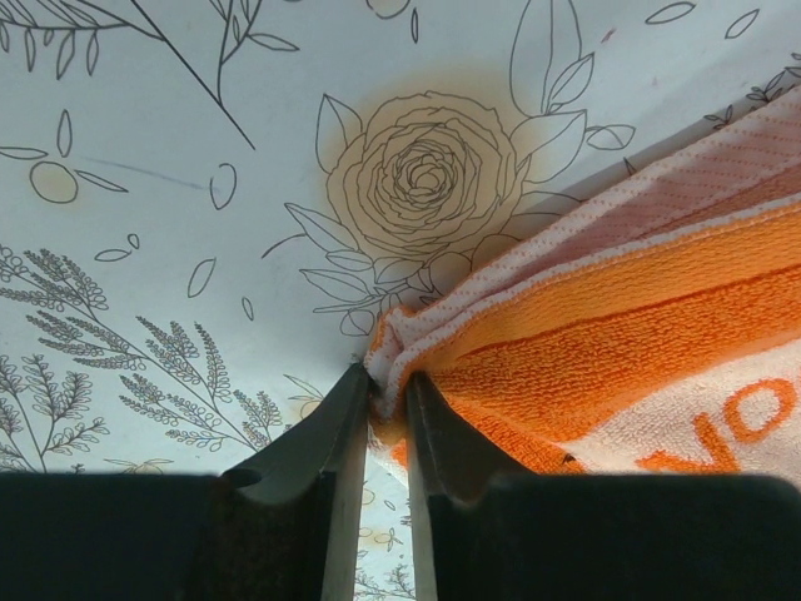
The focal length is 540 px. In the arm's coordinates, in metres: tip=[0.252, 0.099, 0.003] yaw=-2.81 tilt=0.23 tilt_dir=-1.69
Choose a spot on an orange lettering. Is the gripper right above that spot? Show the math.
Orange lettering: pixel (781, 387)
Where the gripper would land: (385, 371)
Error right in the picture ≈ 0.110 m
Error up in the picture ≈ -0.003 m
Picture right, in the arm's axes = (cos(yaw), sin(yaw)) = (cos(-2.81), sin(-2.81)) = (-0.946, -0.326)
Picture up, in the arm's axes = (-sin(yaw), cos(yaw)) = (0.326, -0.946)
Move = error right * picture right + error up * picture up = 0.110 * (-0.946, -0.326) + (-0.003) * (0.326, -0.946) = (-0.105, -0.033) m
Target = tip + move = (0.252, 0.099) + (-0.105, -0.033) = (0.147, 0.066) m
Length of the move = sqrt((-0.105)^2 + (-0.033)^2) = 0.110 m
Lined up (within 0.02 m)? 0.110 >= 0.02, so no
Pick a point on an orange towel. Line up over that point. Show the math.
Orange towel: pixel (704, 347)
Where the gripper would land: (385, 371)
Error right in the picture ≈ 0.078 m
Error up in the picture ≈ 0.018 m
Picture right, in the arm's axes = (cos(yaw), sin(yaw)) = (cos(-2.81), sin(-2.81)) = (-0.946, -0.326)
Picture up, in the arm's axes = (-sin(yaw), cos(yaw)) = (0.326, -0.946)
Move = error right * picture right + error up * picture up = 0.078 * (-0.946, -0.326) + 0.018 * (0.326, -0.946) = (-0.068, -0.042) m
Target = tip + move = (0.252, 0.099) + (-0.068, -0.042) = (0.184, 0.057) m
Length of the move = sqrt((-0.068)^2 + (-0.042)^2) = 0.080 m
Lined up before the move (within 0.02 m)? 0.080 >= 0.02, so no
